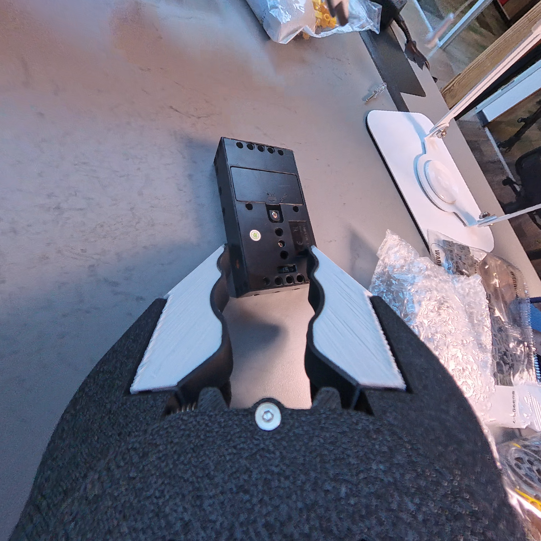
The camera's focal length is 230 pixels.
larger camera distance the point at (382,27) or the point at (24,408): The point at (382,27)
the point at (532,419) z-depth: 23 cm
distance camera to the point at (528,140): 294 cm
